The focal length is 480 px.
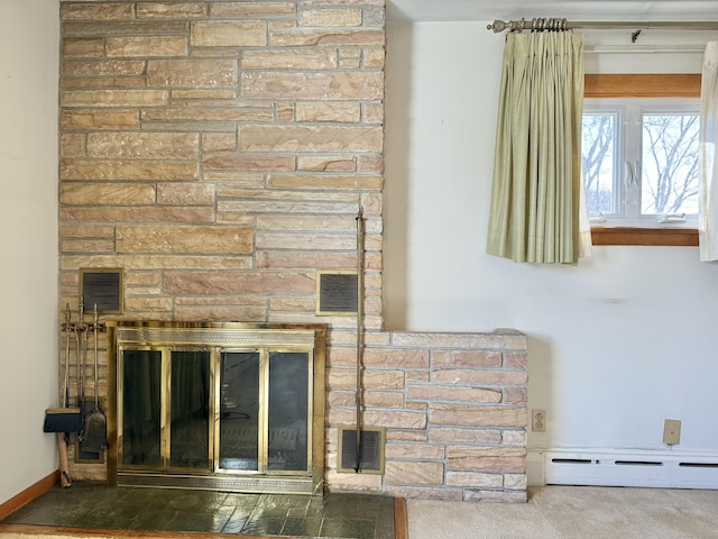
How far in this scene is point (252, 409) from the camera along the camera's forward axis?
91.4 inches

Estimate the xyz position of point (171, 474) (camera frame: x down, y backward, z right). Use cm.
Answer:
(99, -233, -91)

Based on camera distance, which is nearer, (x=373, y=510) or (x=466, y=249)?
(x=373, y=510)

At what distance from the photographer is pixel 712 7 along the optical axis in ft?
7.60

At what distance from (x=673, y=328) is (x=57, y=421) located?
10.2 feet

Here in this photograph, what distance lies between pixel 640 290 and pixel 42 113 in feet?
10.1

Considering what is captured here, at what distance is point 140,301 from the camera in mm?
2381

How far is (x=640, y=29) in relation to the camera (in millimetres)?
2436

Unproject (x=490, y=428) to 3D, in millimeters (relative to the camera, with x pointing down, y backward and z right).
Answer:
(752, -2289, 625)

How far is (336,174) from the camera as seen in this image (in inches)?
92.2

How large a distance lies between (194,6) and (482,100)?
151 cm

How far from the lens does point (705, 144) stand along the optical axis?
2.39 meters

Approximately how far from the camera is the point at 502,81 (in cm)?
242

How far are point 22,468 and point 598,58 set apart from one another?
3408 mm

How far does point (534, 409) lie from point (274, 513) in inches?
54.9

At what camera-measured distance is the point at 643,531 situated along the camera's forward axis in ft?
6.73

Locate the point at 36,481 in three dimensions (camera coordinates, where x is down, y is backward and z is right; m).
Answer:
(0.98, -2.24, -1.50)

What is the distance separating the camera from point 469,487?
2.29 metres

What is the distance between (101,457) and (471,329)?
1.97m
